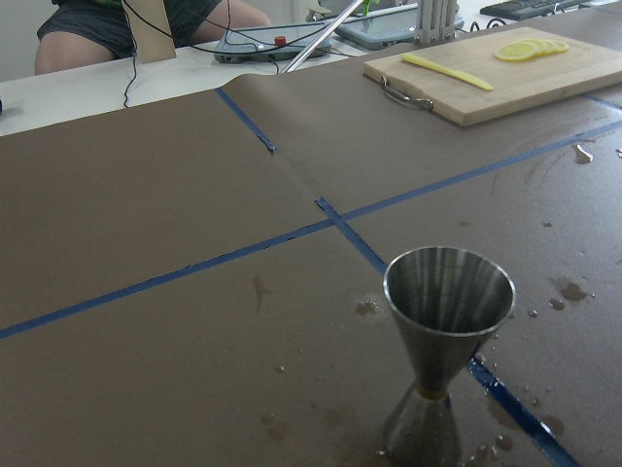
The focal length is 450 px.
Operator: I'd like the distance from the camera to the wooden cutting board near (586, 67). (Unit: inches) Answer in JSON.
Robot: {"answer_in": 23.9}
